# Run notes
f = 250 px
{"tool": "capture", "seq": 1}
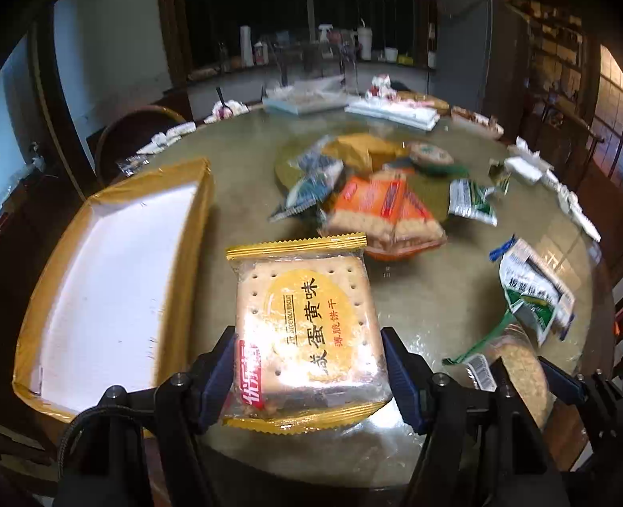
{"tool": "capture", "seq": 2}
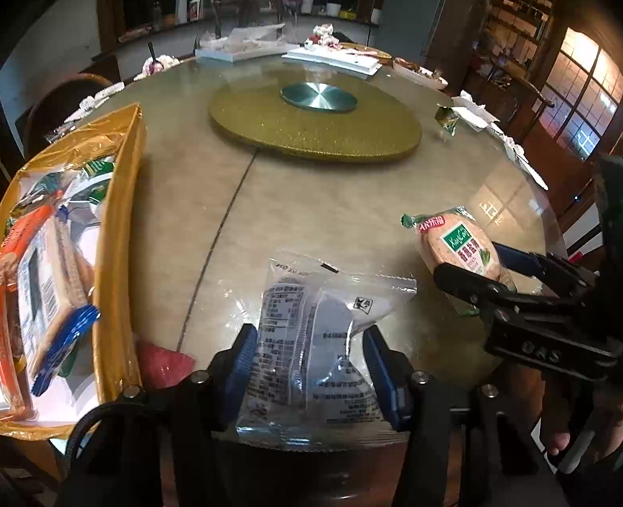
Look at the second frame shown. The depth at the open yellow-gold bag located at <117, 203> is 12.4 cm.
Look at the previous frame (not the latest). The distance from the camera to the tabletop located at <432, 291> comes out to 22.5 cm.
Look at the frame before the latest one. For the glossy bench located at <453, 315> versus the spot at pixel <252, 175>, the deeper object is the spot at pixel <252, 175>.
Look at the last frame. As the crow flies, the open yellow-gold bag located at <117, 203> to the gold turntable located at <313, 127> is 22.9 cm.
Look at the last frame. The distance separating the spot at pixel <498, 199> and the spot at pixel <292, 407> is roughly 39.6 cm.
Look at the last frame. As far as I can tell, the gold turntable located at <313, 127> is 27.1 cm from the camera.
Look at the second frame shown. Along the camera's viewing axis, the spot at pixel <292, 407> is 9.9 cm out.
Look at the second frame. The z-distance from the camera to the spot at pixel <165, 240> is 18.8 cm.
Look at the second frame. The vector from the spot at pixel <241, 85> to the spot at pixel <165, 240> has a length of 30.5 cm.
